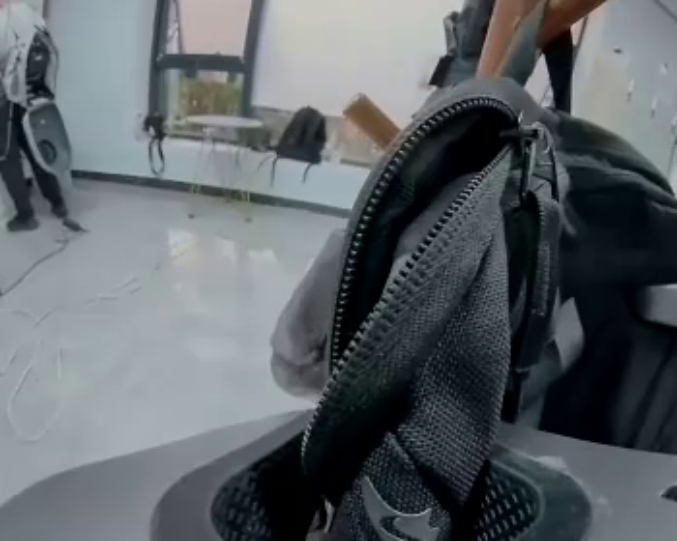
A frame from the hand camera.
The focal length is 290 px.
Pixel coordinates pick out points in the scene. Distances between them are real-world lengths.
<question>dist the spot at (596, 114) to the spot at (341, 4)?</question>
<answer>Around 2.10 m.</answer>
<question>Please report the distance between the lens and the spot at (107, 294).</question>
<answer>It's 1.18 m away.</answer>
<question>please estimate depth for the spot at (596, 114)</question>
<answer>Depth: 1.54 m.</answer>
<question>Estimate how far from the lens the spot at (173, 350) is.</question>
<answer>About 1.01 m from the camera.</answer>
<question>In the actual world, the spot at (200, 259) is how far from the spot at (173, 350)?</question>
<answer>They're about 0.64 m apart.</answer>
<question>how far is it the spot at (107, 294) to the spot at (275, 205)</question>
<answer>~1.41 m</answer>
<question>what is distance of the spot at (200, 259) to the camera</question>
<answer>Estimated at 1.53 m.</answer>
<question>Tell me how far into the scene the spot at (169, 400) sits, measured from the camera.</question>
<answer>I'd say 0.85 m.</answer>
